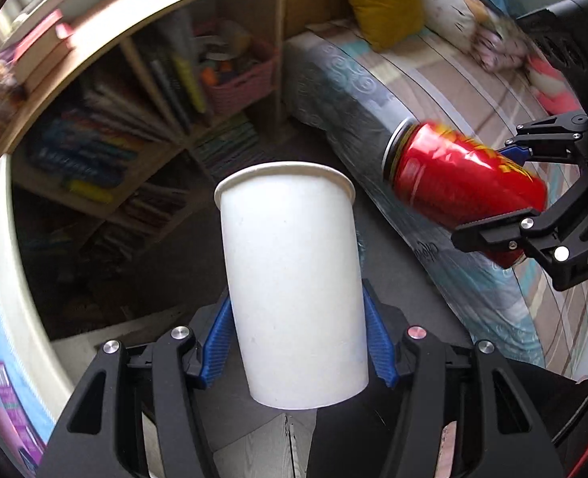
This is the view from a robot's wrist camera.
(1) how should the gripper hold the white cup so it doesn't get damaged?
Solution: grip it gently around the sides with just enough force to keep it from slipping, so the wall doesn't get crushed.
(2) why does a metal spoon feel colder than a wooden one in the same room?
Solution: metal conducts heat away from your hand faster than wood does, so it feels colder even at the same temperature.
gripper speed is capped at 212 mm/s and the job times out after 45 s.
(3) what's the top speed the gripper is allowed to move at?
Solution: the gripper speed is capped at 212 mm/s.
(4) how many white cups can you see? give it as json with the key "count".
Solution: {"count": 1}
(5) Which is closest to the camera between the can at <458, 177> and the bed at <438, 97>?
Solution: The can
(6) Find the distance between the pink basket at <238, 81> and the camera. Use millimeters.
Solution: 429 millimeters
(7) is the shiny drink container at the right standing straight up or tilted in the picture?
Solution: it's tilted over at an angle.
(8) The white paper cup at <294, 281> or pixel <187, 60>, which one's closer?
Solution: The white paper cup at <294, 281>
